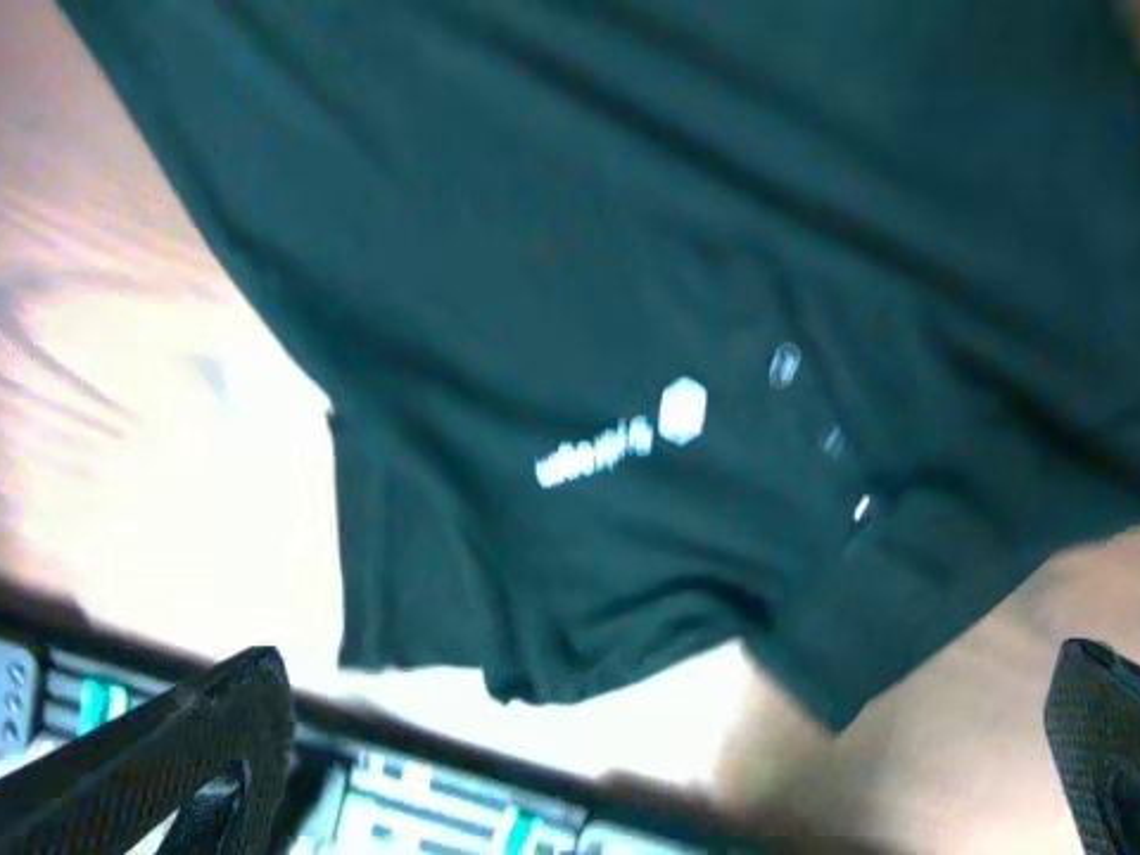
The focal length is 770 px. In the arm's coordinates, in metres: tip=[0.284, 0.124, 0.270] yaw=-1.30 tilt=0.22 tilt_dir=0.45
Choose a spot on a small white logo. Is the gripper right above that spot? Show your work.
Small white logo: pixel (583, 459)
Going straight down, the gripper lands at: (689, 374)
Error right in the picture ~ -0.053 m
Error up in the picture ~ -0.044 m
Picture right, in the arm's axes = (cos(yaw), sin(yaw)) = (cos(-1.30), sin(-1.30)) = (0.267, -0.964)
Picture up, in the arm's axes = (-sin(yaw), cos(yaw)) = (0.964, 0.267)
Move = error right * picture right + error up * picture up = -0.053 * (0.267, -0.964) + (-0.044) * (0.964, 0.267) = (-0.057, 0.039) m
Target = tip + move = (0.284, 0.124) + (-0.057, 0.039) = (0.227, 0.163) m
Distance to move = sqrt((-0.057)**2 + 0.039**2) = 0.069 m
Lined up (within 0.02 m)? 0.069 >= 0.02, so no
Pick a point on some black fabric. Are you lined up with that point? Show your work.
Black fabric: pixel (993, 269)
Going straight down, the gripper lands at: (689, 374)
Error right in the picture ~ 0.139 m
Error up in the picture ~ 0.051 m
Picture right, in the arm's axes = (cos(yaw), sin(yaw)) = (cos(-1.30), sin(-1.30)) = (0.267, -0.964)
Picture up, in the arm's axes = (-sin(yaw), cos(yaw)) = (0.964, 0.267)
Move = error right * picture right + error up * picture up = 0.139 * (0.267, -0.964) + 0.051 * (0.964, 0.267) = (0.086, -0.120) m
Target = tip + move = (0.284, 0.124) + (0.086, -0.120) = (0.370, 0.004) m
Distance to move = sqrt(0.086**2 + (-0.120)**2) = 0.148 m
Lined up (within 0.02 m)? 0.148 >= 0.02, so no
